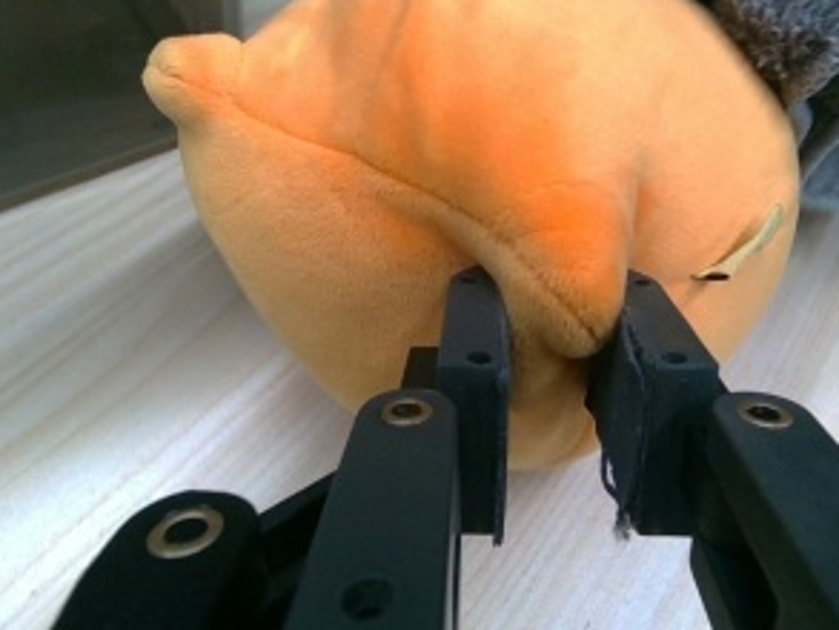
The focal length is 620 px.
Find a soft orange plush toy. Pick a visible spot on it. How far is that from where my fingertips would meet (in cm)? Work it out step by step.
Where the fingertips would meet: at (548, 327), depth ≈ 11.4 cm
Soft orange plush toy: at (493, 110), depth ≈ 11.6 cm
Ahead = object depth - fingertip depth = 11.6 - 11.4 = 0.2 cm
Right of the fingertips ≈ -1.0 cm
Down from the fingertips ≈ -4.0 cm
Total distance = √(ahead² + right² + down²) = √(0.2² + (-1.0)² + (-4.0)²) = 4.1 cm
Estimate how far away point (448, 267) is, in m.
0.107
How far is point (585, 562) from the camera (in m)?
0.161
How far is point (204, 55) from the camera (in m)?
0.121
